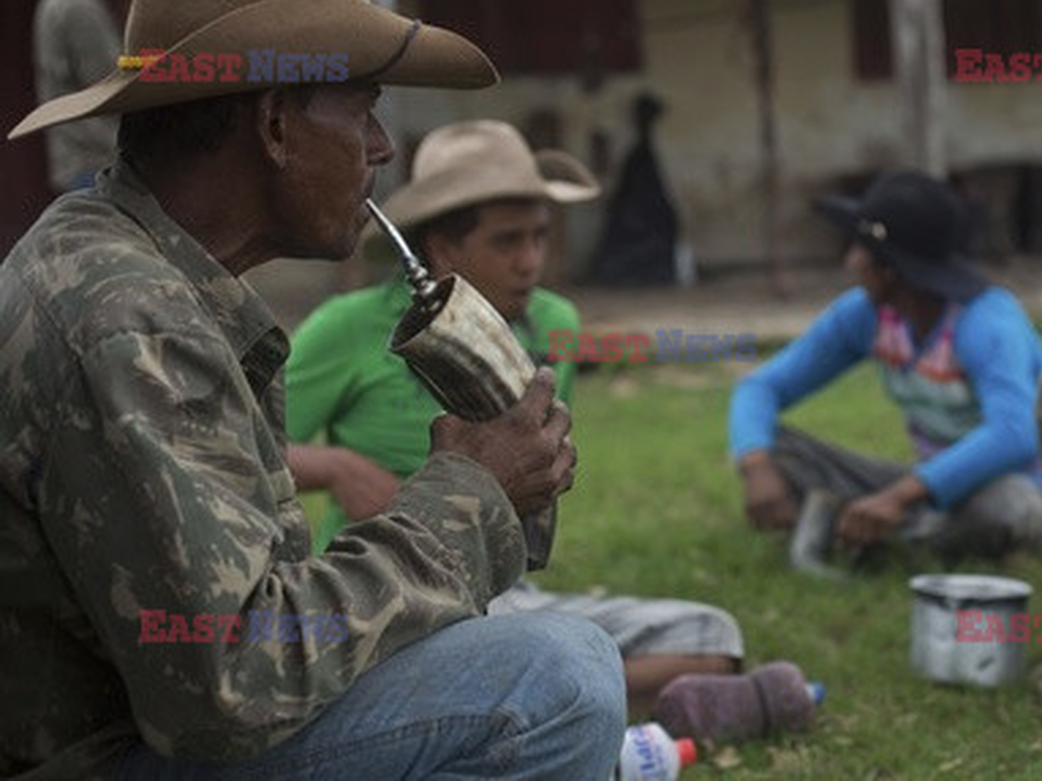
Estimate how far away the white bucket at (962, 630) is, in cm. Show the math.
Edge pixels: (910, 630), (1029, 631)
Real size ≈ 30.5 cm
Size in the image = √((1029 - 910)² + (631 - 630)²) = 119 px
Focal length ≈ 1630 px
Depth = focal length · real size / size in the image = 1630 · 30.5 / 119 = 417.8 cm
